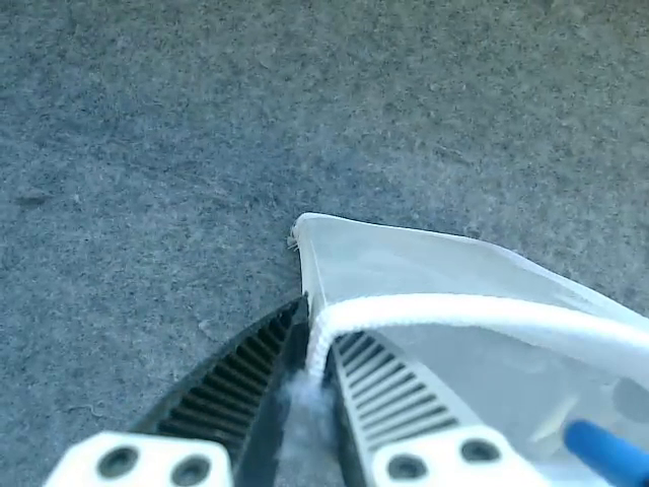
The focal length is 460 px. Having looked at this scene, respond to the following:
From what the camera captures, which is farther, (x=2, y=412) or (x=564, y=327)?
(x=2, y=412)

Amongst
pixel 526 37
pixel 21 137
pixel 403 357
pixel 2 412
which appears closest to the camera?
pixel 403 357

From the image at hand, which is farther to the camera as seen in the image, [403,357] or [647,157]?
[647,157]

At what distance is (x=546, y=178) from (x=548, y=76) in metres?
0.075

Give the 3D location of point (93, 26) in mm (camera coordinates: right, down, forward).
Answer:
(-161, -152, 321)

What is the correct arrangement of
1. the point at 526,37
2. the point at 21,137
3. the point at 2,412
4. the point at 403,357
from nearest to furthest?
1. the point at 403,357
2. the point at 2,412
3. the point at 21,137
4. the point at 526,37

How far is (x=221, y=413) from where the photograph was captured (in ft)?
0.293

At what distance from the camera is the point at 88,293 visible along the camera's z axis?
29.4 cm

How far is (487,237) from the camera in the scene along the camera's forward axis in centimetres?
30.7

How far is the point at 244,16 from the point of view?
1.069ft

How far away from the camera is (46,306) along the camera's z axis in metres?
0.292

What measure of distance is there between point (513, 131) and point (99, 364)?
31.4 cm

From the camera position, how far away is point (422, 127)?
0.318 m

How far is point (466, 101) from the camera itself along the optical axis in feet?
1.056

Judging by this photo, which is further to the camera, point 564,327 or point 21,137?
point 21,137

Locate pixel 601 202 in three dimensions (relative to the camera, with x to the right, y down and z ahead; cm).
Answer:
(19.0, -2.9, 31.4)

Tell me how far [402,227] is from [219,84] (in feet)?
0.523

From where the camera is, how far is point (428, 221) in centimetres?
30.9

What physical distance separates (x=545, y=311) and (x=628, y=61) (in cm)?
32.1

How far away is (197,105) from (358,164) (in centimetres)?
11.8

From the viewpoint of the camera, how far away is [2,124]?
30.8 cm

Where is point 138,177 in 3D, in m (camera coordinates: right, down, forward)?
(-0.123, -0.045, 0.306)

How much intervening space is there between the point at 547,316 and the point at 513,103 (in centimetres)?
26.0
